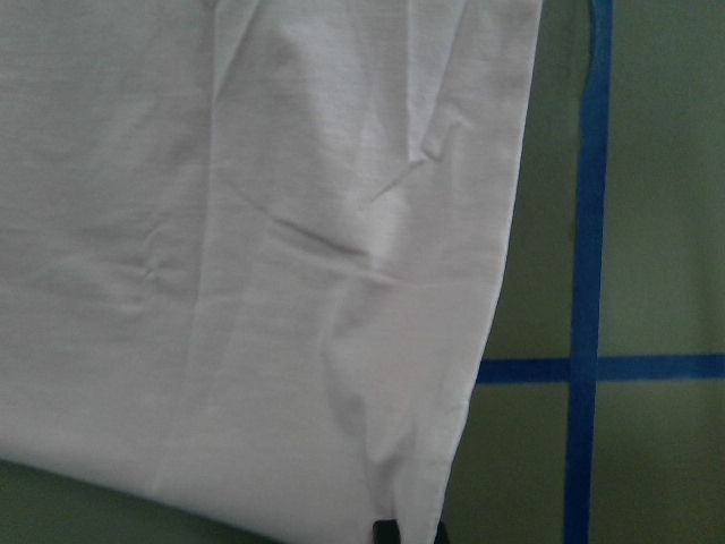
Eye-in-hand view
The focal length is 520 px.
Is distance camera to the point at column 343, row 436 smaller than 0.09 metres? no
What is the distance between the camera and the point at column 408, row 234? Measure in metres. 0.191 metres
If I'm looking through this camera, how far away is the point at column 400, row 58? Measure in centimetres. 18.1 centimetres
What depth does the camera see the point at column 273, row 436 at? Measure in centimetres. 19.7 centimetres
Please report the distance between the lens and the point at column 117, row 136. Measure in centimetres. 18.8 centimetres
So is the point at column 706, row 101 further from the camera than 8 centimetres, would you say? yes
